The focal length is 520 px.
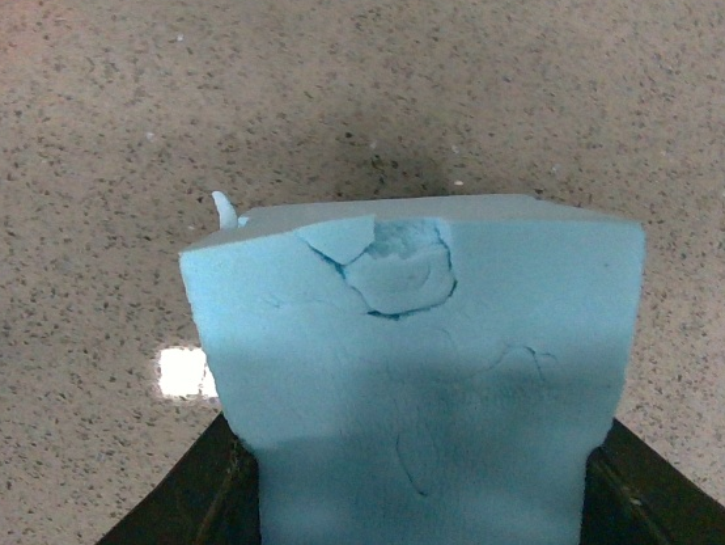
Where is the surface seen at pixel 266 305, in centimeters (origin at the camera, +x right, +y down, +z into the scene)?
(-1.3, 0.4, 6.9)

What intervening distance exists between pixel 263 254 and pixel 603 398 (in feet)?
0.17

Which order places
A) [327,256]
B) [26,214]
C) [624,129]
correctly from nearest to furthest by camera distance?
1. [327,256]
2. [26,214]
3. [624,129]

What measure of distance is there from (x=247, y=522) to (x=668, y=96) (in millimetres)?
265

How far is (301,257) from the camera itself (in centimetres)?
6.8

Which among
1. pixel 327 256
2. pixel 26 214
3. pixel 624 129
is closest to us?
pixel 327 256

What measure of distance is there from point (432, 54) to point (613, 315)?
19.1cm

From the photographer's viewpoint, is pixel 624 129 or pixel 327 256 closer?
pixel 327 256

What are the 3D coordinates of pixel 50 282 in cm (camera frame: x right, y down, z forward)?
(-13.2, 0.4, 21.7)

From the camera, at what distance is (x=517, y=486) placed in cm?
7.3

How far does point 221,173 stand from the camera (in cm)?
22.5

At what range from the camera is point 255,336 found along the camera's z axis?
0.07 metres

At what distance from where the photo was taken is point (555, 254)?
0.07 m

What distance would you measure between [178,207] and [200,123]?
37 millimetres

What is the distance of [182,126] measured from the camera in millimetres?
222

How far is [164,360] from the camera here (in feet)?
0.74

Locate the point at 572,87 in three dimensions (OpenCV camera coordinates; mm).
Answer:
(96, -84, 240)

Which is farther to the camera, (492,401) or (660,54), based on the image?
(660,54)

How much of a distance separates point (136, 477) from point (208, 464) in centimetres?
18.8

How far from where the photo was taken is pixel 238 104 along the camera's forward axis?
0.735 ft

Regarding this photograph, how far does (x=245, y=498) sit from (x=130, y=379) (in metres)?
0.18

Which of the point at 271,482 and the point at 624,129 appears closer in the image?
the point at 271,482

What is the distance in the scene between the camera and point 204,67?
222mm
